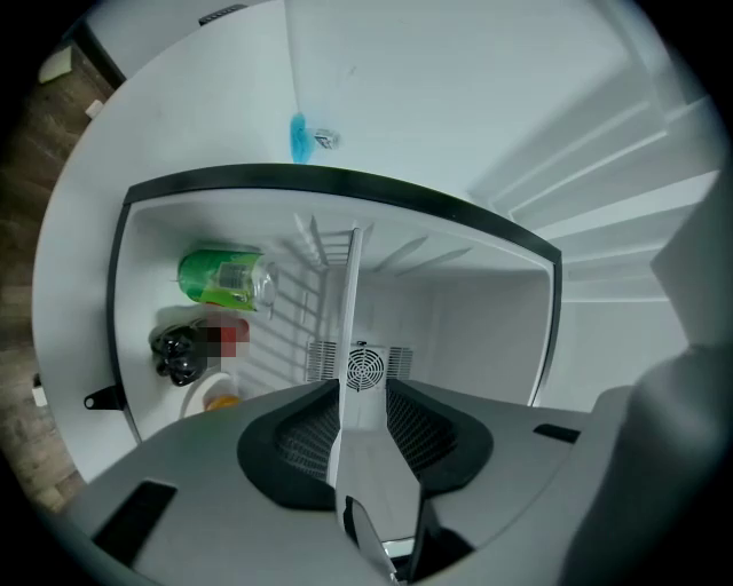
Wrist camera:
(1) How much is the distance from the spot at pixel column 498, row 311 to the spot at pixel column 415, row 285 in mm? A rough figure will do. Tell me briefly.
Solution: They're about 158 millimeters apart.
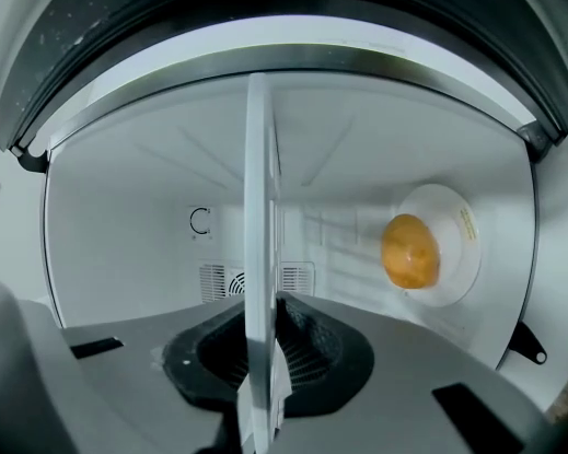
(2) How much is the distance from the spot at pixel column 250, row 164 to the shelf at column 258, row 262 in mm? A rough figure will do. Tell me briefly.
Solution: They're about 41 millimeters apart.
